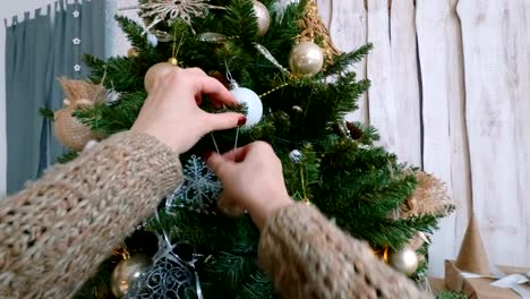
- How wide must the gripper open to fit around the white snowflake ornament at pixel (195, 187)? [centimetres]
- About 8.9 centimeters across.
- How wide must the gripper open to fit around the silver glittery ornament at pixel (306, 59)? [centimetres]
- About 5.7 centimeters across.
- How far does the camera sit from the white snowflake ornament at pixel (195, 187)? [centimetres]
- Maybe 92.9 centimeters.
- length the white ornament ball at pixel (249, 104) please
[centimetres]
- Around 5.8 centimeters, longest side.
- Report the longest visible dimension of the glittery ball ornament at pixel (73, 126). [centimetres]
- I make the glittery ball ornament at pixel (73, 126) about 9.0 centimeters.
- Tell me which of the white ornament ball at pixel (249, 104) and the glittery ball ornament at pixel (73, 126) sits nearer to the lens.
- The white ornament ball is nearer.
